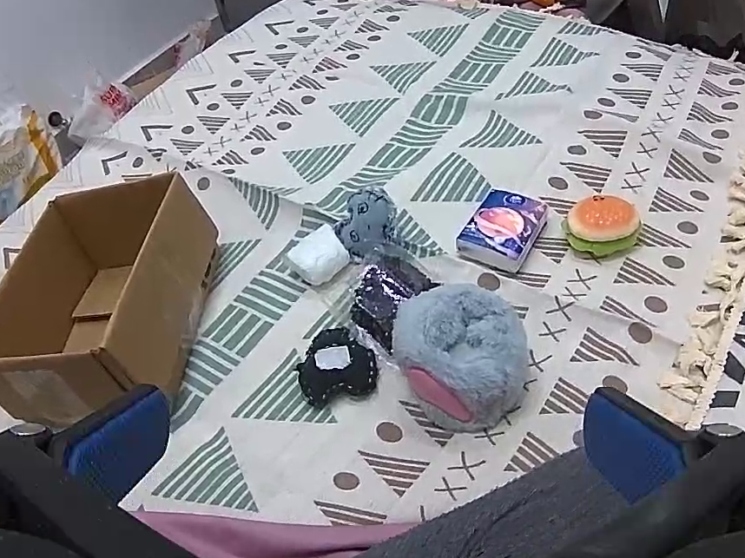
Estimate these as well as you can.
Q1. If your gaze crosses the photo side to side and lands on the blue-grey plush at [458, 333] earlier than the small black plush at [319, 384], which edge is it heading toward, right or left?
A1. left

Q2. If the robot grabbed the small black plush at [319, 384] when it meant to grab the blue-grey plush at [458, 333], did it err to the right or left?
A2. left

